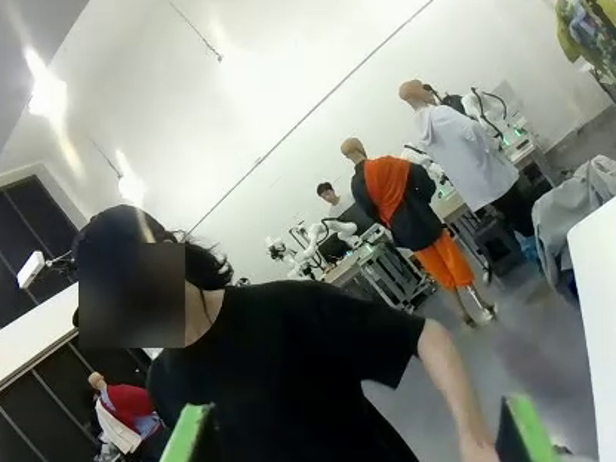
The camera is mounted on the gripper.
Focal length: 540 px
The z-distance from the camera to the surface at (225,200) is 6.9 metres.
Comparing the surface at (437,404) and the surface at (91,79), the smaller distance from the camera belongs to the surface at (437,404).
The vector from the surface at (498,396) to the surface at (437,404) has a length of 0.5 metres.
